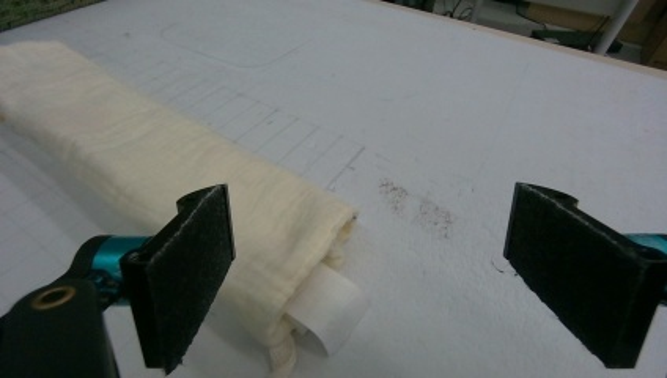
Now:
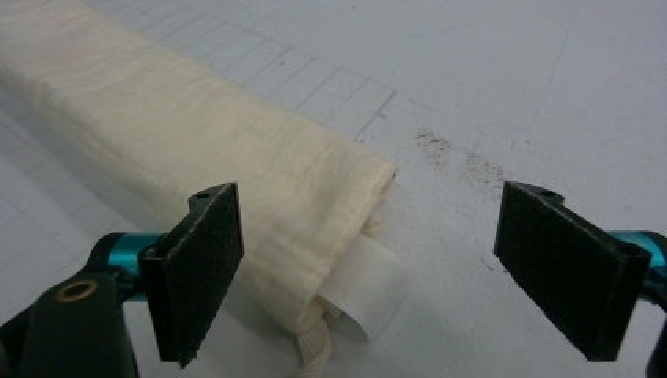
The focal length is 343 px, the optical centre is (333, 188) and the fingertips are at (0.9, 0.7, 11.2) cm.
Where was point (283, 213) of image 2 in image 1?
[261, 247]
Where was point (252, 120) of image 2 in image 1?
[241, 171]
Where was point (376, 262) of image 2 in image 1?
[336, 288]
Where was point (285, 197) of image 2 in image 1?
[263, 234]
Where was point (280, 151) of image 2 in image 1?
[262, 198]
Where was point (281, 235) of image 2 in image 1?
[257, 263]
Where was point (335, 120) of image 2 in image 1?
[312, 172]
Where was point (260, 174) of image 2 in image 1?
[245, 215]
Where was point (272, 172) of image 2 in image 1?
[255, 214]
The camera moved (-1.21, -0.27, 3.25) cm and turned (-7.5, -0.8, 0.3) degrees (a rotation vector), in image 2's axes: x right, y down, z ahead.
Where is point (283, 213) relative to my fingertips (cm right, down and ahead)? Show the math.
Match in image 1: (261, 247)
Lens distortion: small
Corrected for the turn = (261, 247) rotated by (7.5, 0.8, -0.3) degrees = (267, 202)
Disparity in x = 267 - 283 = -16 px
Pixels from centre = 267 - 333 = -66 px
Depth = (focal length · move right - pixels from centre · move ahead) / disparity = (343 · (-1.21) - (-66) · 3.25) / (-16) = (-415.03 - (-214.5)) / (-16) = -200.53 / (-16) = 12.5 cm
Right of the camera = (x - centre x) · depth / focal length = (283 - 333) · 12.5 / 343 = -1.8 cm
Down from the camera = (y - centre y) · depth / focal length = (213 - 188) · 12.5 / 343 = 0.9 cm
Offset = (right, down, depth) - fingertips = (-1.8, 0.9, 12.5) - (0.9, 0.7, 11.2) = (-2.7, 0.2, 1.3) cm
Between the fingers? maybe
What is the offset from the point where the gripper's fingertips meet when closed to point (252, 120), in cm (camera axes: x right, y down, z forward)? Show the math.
Match in image 1: (241, 171)
Lens distortion: small
Corrected for the turn = (241, 171) rotated by (7.5, 0.8, -0.3) degrees = (245, 126)
Disparity in x = 245 - 252 = -7 px, too small to triangulate
Depth ≈ 14.9 cm
Right of the camera = (x - centre x) · depth / focal length = (252 - 333) · 14.9 / 343 = -3.5 cm
Down from the camera = (y - centre y) · depth / focal length = (120 - 188) · 14.9 / 343 = -3.0 cm
Offset = (right, down, depth) - fingertips = (-3.5, -3.0, 14.9) - (0.9, 0.7, 11.2) = (-4.4, -3.7, 3.7) cm
Between the fingers? no
